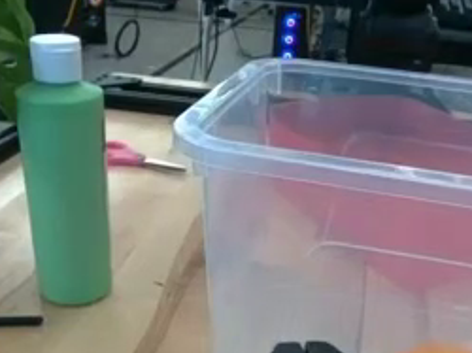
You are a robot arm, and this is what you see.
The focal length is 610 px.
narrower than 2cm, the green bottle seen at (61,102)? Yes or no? No
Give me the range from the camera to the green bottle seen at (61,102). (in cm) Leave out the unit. 33.6
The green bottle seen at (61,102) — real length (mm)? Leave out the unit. 166
